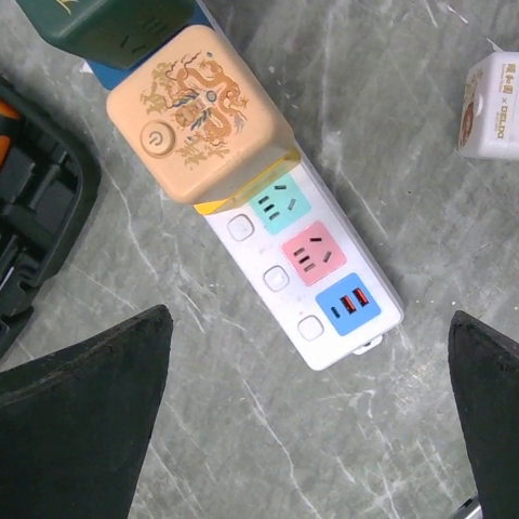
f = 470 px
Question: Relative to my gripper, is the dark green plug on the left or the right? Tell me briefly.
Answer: Confirmed: left.

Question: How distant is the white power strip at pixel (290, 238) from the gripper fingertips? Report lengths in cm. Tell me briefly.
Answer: About 17.0 cm.

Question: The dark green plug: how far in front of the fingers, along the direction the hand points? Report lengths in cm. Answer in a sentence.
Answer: I'd say 12.4 cm.

